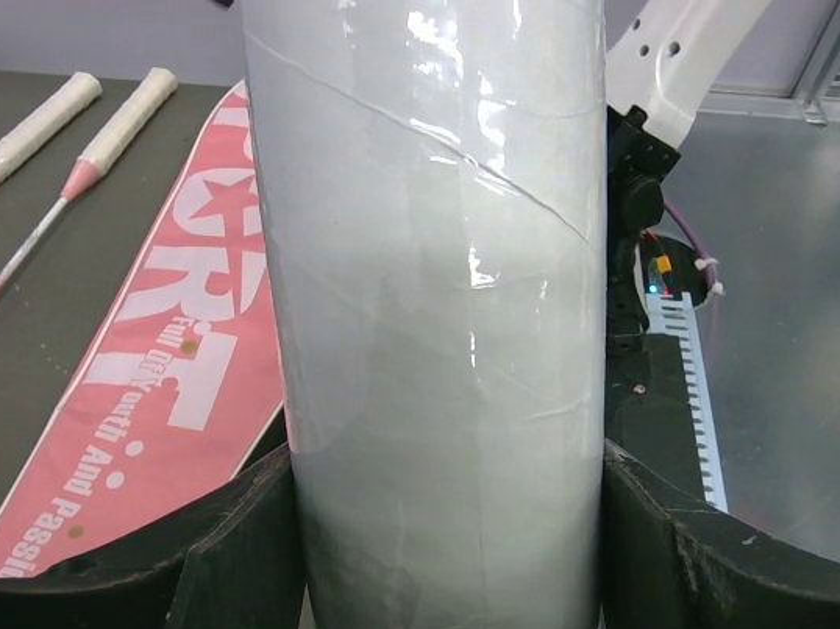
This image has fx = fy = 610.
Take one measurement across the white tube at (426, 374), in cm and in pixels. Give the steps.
True span ≈ 5.6 cm
Opposite edges: (284, 374), (603, 374)
Apparent span = 603 − 284 = 319 px
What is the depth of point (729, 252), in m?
0.543
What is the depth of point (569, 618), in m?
0.113
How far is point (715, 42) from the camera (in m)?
0.368
